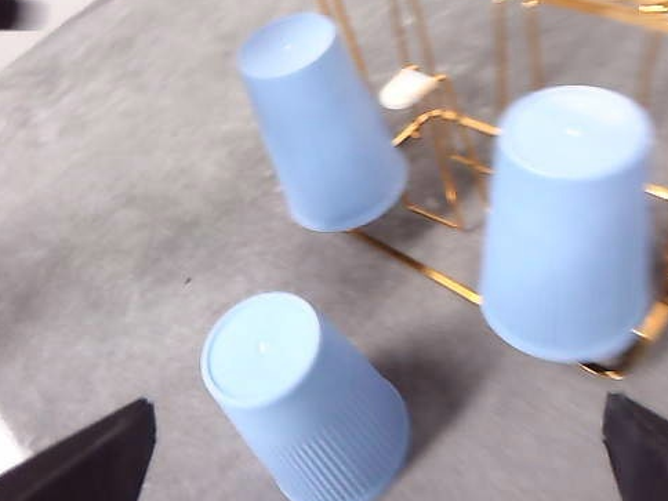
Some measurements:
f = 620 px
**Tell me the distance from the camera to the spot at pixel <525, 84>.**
0.475 metres

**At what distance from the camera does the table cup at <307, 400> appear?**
0.259 metres

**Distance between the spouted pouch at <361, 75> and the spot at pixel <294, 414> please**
Not found

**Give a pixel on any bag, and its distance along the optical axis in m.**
No bag visible

